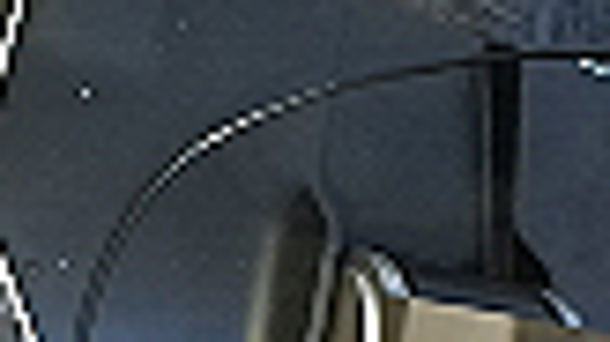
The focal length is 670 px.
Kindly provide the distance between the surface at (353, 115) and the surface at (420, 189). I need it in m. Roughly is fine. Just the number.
0.09
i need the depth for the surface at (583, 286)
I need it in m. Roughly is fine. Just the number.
0.60
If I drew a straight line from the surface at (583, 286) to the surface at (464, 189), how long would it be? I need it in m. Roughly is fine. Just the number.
0.14
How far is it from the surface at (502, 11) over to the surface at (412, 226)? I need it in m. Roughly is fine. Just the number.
0.54
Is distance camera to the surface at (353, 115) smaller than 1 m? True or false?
true
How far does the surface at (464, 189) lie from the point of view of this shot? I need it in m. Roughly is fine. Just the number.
0.60
